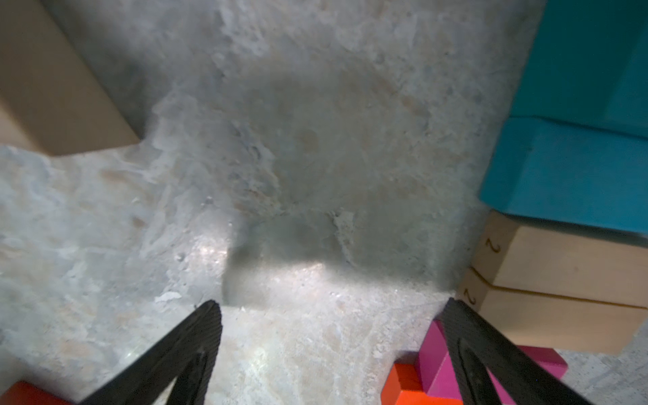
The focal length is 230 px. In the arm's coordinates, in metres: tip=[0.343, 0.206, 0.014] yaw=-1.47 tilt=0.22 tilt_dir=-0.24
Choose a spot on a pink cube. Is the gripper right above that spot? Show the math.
Pink cube: pixel (435, 370)
Where the gripper would land: (329, 309)
Gap right in the picture ≈ 0.048 m
Gap up in the picture ≈ -0.024 m
Picture right, in the arm's axes = (cos(yaw), sin(yaw)) = (cos(-1.47), sin(-1.47)) = (0.101, -0.995)
Picture up, in the arm's axes = (-sin(yaw), cos(yaw)) = (0.995, 0.101)
Move = gap right * picture right + gap up * picture up = 0.048 * (0.101, -0.995) + (-0.024) * (0.995, 0.101) = (-0.019, -0.050) m
Target = tip + move = (0.343, 0.206) + (-0.019, -0.050) = (0.324, 0.156) m
Distance to move = sqrt((-0.019)^2 + (-0.050)^2) = 0.053 m
Lined up (within 0.02 m)? 0.053 >= 0.02, so no
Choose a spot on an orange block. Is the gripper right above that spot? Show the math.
Orange block: pixel (401, 390)
Where the gripper would land: (329, 309)
Gap right in the picture ≈ 0.034 m
Gap up in the picture ≈ -0.036 m
Picture right, in the arm's axes = (cos(yaw), sin(yaw)) = (cos(-1.47), sin(-1.47)) = (0.101, -0.995)
Picture up, in the arm's axes = (-sin(yaw), cos(yaw)) = (0.995, 0.101)
Move = gap right * picture right + gap up * picture up = 0.034 * (0.101, -0.995) + (-0.036) * (0.995, 0.101) = (-0.032, -0.037) m
Target = tip + move = (0.343, 0.206) + (-0.032, -0.037) = (0.311, 0.169) m
Distance to move = sqrt((-0.032)^2 + (-0.037)^2) = 0.049 m
Lined up (within 0.02 m)? 0.049 >= 0.02, so no
